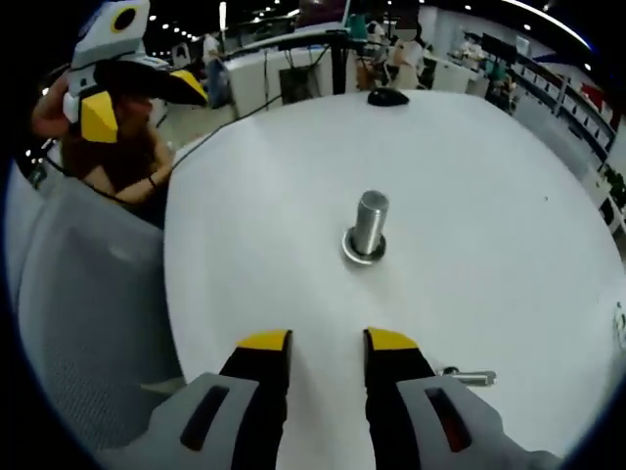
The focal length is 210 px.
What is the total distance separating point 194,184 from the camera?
25.8 cm

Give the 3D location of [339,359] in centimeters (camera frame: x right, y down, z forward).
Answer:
(1.4, 8.8, 13.2)

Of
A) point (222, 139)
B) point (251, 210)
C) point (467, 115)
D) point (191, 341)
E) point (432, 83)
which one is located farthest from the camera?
point (432, 83)

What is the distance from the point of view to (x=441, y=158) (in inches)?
10.21

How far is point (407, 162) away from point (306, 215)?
0.531 feet

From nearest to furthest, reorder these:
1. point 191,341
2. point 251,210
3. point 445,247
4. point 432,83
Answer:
point 191,341 → point 445,247 → point 251,210 → point 432,83

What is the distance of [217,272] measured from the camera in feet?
0.583

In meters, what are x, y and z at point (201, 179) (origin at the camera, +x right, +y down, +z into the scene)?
(-0.177, -0.087, 0.262)

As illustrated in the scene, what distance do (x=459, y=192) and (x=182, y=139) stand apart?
3071 millimetres

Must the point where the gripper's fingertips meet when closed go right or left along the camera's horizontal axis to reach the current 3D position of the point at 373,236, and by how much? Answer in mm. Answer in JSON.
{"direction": "right", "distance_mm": 32}

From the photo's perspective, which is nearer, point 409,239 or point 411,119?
point 409,239

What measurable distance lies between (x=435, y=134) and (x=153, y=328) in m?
0.505

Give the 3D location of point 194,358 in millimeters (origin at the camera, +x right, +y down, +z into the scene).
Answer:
(-108, 103, 132)

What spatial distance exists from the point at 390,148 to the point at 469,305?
234 mm

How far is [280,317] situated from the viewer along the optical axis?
0.500 ft

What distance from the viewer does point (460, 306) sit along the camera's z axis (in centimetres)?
14.3

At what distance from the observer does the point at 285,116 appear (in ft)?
1.171

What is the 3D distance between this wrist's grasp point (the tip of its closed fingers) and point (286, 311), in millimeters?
43

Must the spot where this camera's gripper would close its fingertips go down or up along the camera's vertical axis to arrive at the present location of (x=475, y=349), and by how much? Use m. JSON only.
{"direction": "down", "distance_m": 0.031}

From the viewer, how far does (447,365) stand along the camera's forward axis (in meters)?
0.117

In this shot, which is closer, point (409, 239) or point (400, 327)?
point (400, 327)

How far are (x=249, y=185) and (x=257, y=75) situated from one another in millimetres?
1956

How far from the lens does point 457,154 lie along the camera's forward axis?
0.880ft

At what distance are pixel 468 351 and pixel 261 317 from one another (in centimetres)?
17.4

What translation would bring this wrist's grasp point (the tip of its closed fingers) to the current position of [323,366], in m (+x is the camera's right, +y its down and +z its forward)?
(-0.002, 0.030, 0.004)

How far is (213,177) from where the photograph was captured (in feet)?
0.854

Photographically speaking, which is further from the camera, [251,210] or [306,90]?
[306,90]
